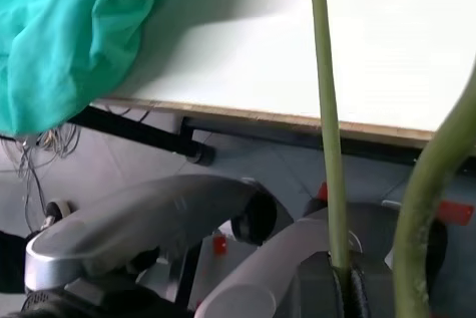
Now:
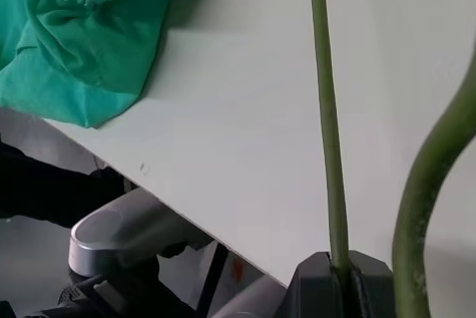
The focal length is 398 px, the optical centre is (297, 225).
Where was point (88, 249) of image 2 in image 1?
[50, 260]
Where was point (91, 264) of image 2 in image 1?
[54, 276]
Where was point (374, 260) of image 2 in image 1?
on the gripper
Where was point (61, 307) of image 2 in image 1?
[28, 310]
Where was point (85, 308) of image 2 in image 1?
[60, 307]
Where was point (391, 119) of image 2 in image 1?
out of view
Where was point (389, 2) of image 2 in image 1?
out of view
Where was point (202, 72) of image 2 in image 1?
out of view
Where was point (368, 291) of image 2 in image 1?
on the gripper
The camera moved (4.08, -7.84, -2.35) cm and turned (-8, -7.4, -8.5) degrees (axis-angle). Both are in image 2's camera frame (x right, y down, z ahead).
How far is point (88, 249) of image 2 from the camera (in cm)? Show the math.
Match in image 1: (50, 260)
Lens distortion: small
Corrected for the turn = (50, 260) rotated by (8, 7.4, 8.5) degrees = (117, 173)
Parallax in y = 173 - 249 = -76 px
Pixels from centre = 173 - 225 = -52 px
Depth = (focal length * move down - pixels from centre * move ahead) / parallax = (398 * (-7.84) - (-52) * (-2.35)) / (-76) = (-3120.32 - 122.2) / (-76) = -3242.52 / (-76) = 42.7 cm
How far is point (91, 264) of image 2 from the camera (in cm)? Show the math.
Match in image 1: (54, 276)
Lens distortion: small
Corrected for the turn = (54, 276) rotated by (8, 7.4, 8.5) degrees = (120, 188)
Parallax in y = 188 - 264 = -76 px
Pixels from centre = 188 - 225 = -37 px
Depth = (focal length * move down - pixels from centre * move ahead) / parallax = (398 * (-7.84) - (-37) * (-2.35)) / (-76) = (-3120.32 - 86.95) / (-76) = -3207.27 / (-76) = 42.2 cm
